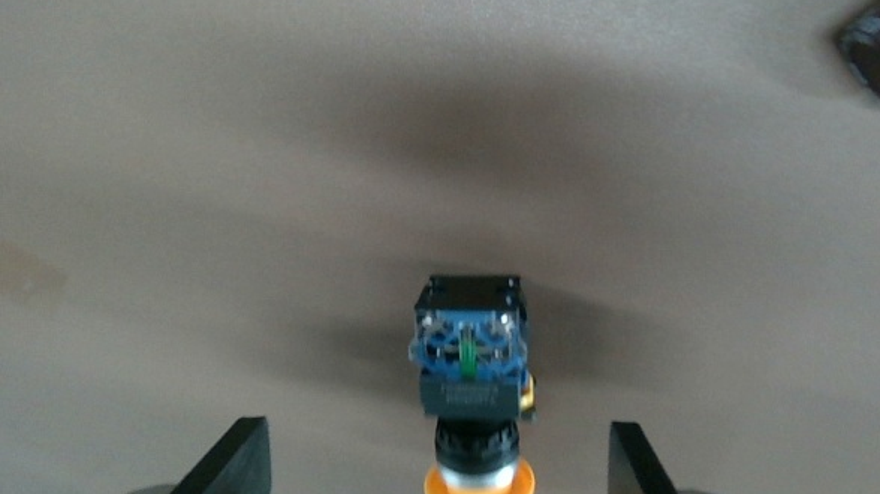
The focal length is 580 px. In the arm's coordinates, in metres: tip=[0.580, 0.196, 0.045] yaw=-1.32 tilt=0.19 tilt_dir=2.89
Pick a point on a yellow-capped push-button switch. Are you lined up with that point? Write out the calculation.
Yellow-capped push-button switch: at (470, 379)
Spot straight below the gripper: (453, 396)
Offset right in the picture ≈ 0.006 m
Offset up in the picture ≈ 0.006 m
Picture right, in the arm's axes = (cos(yaw), sin(yaw)) = (cos(-1.32), sin(-1.32)) = (0.248, -0.969)
Picture up, in the arm's axes = (-sin(yaw), cos(yaw)) = (0.969, 0.248)
Move = offset right × picture right + offset up × picture up = 0.006 × (0.248, -0.969) + 0.006 × (0.969, 0.248) = (0.007, -0.004) m
Goal = tip + move = (0.580, 0.196) + (0.007, -0.004) = (0.587, 0.192) m
Distance to move = √(0.007² + (-0.004)²) = 0.008 m
Lined up (within 0.02 m)? 0.008 < 0.02, so yes
